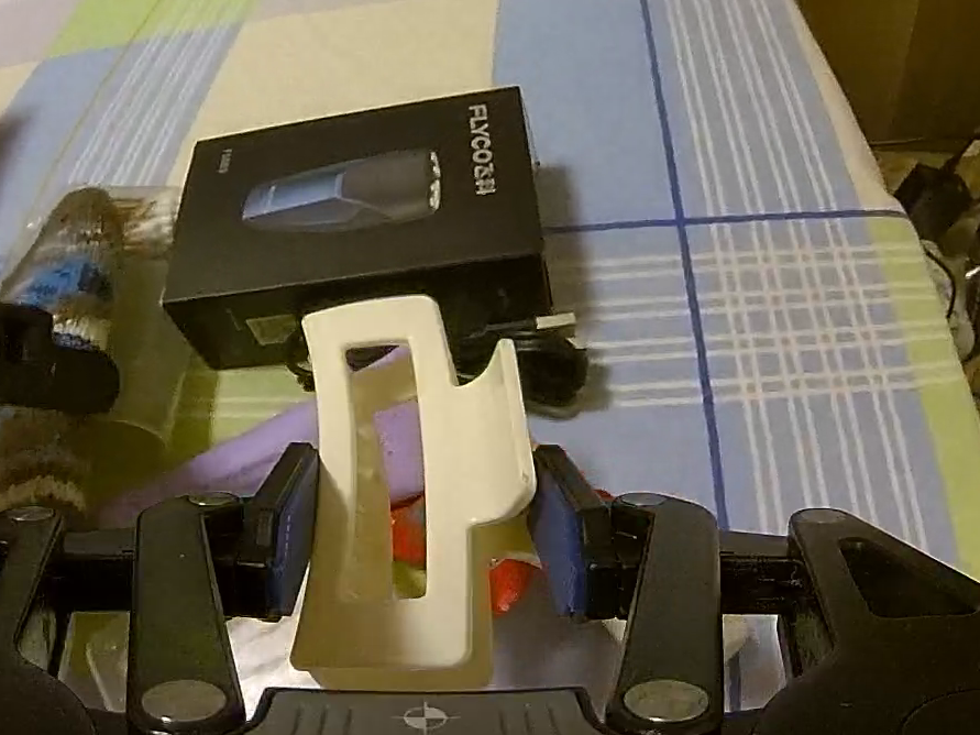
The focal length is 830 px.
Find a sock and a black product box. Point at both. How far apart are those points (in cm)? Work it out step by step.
Sock: at (19, 456), depth: about 21.3 cm
Black product box: at (416, 197), depth: about 26.5 cm
Gap in the image plane: about 13.8 cm
Depth gap = 26.5 - 21.3 = 5.2 cm
Straight-line distance = sqrt(gap in the image plane^2 + depth gap^2) = sqrt(13.8^2 + 5.2^2) = 14.7 cm
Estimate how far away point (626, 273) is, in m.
0.28
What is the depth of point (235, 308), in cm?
26.2
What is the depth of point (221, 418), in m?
0.28
